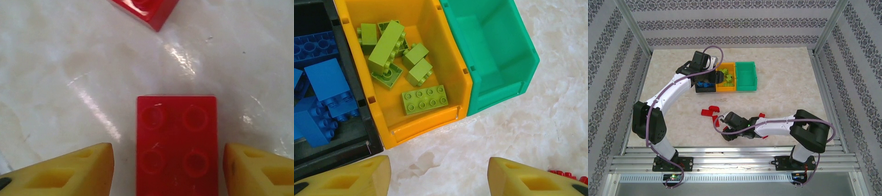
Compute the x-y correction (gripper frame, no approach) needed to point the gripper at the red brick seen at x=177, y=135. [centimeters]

0.3 cm right, then 1.2 cm up.

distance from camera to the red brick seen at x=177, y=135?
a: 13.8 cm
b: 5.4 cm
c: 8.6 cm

c

